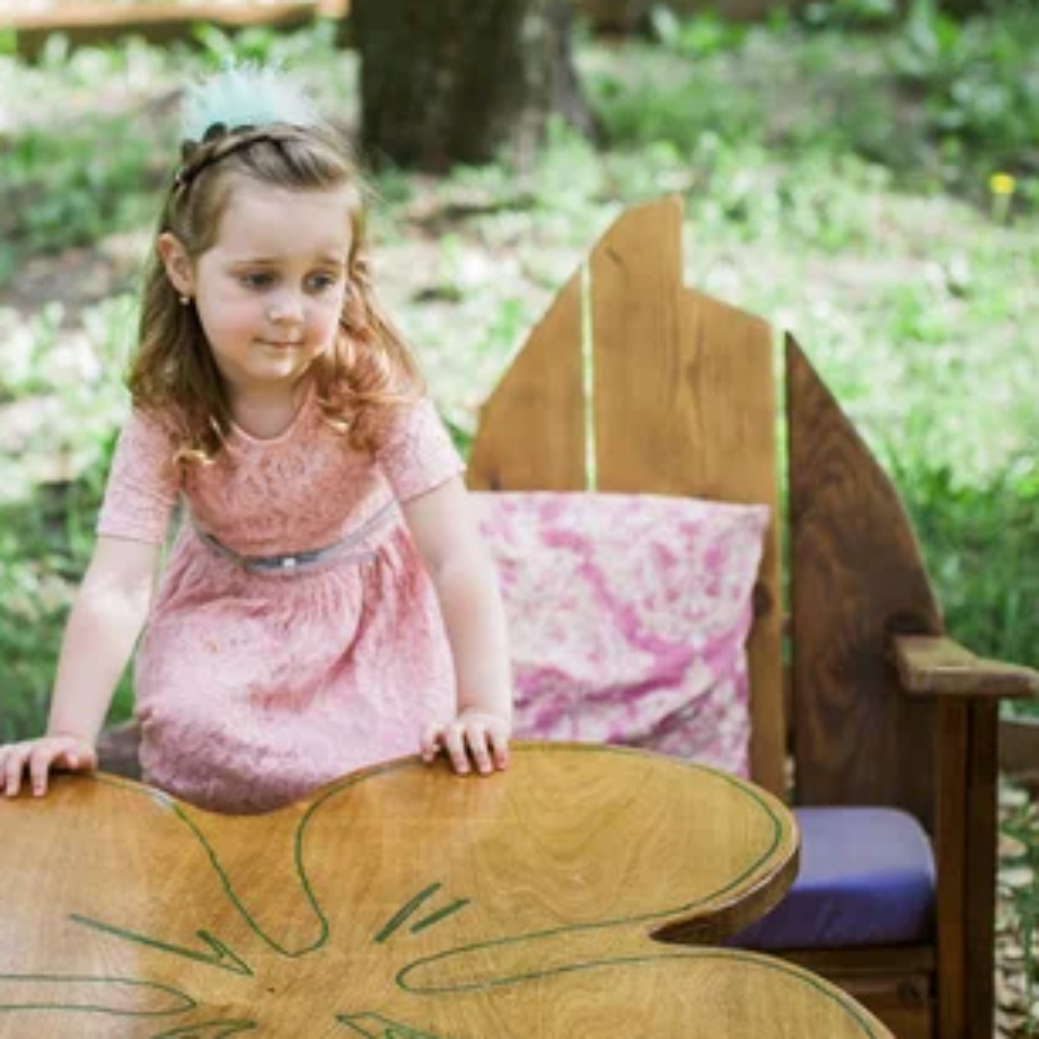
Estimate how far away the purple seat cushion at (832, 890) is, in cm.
348.8
